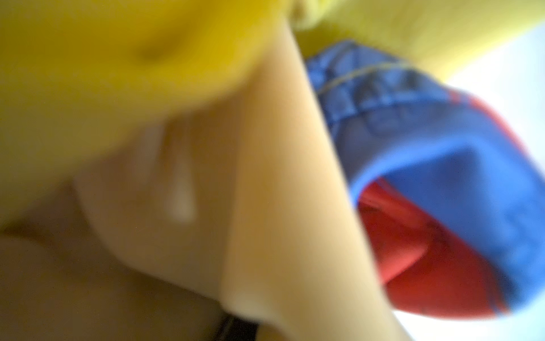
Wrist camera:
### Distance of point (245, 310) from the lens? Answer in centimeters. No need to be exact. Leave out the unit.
6

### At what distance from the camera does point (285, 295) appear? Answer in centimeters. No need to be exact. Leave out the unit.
6

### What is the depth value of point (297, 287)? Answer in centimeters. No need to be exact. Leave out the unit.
5

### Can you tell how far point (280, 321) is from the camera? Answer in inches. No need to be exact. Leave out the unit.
2

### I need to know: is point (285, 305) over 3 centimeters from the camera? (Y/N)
Y

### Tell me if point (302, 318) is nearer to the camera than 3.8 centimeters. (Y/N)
N

